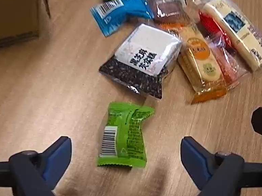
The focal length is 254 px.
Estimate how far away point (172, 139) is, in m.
0.25
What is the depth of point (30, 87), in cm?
23.8
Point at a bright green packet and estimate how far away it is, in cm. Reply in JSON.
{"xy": [124, 134], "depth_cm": 21.2}
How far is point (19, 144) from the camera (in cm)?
20.9
